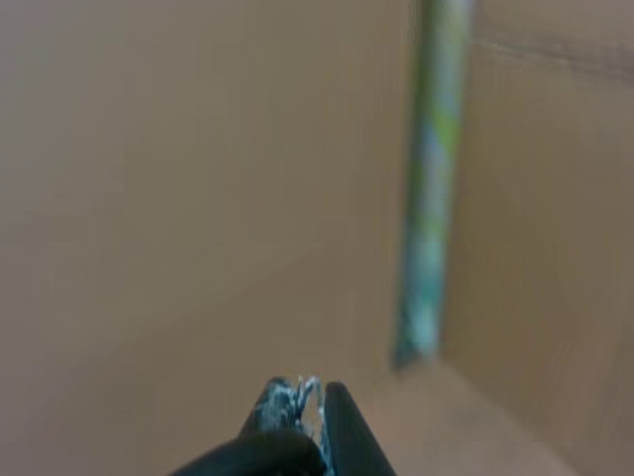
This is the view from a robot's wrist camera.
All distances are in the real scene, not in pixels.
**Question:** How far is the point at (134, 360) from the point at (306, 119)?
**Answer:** About 25.9 centimetres

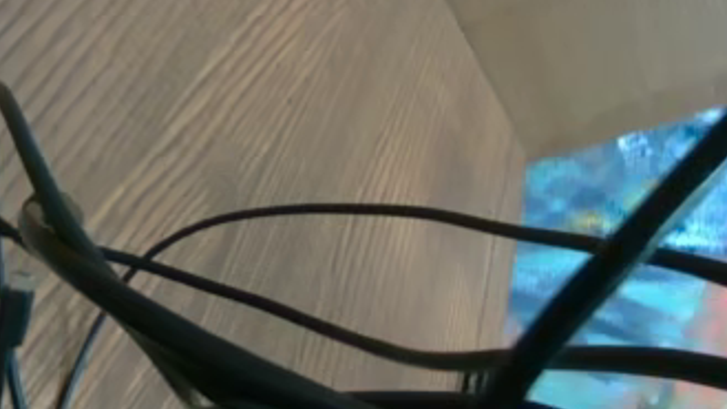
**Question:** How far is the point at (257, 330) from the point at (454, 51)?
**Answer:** About 52.2 centimetres

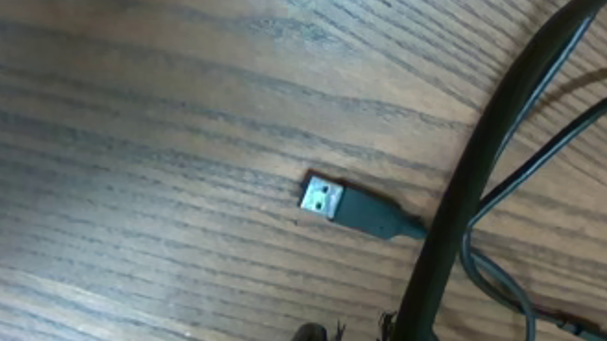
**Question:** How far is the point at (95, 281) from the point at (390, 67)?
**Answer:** About 12.4 centimetres

